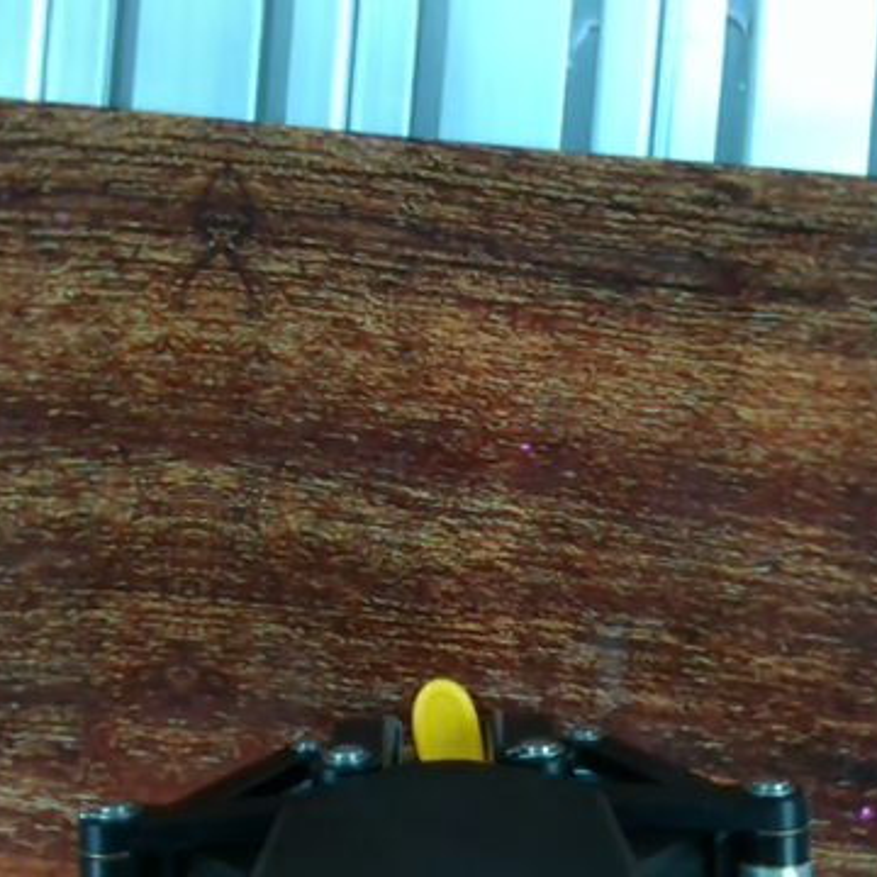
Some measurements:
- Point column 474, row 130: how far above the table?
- Approximately 0.0 centimeters
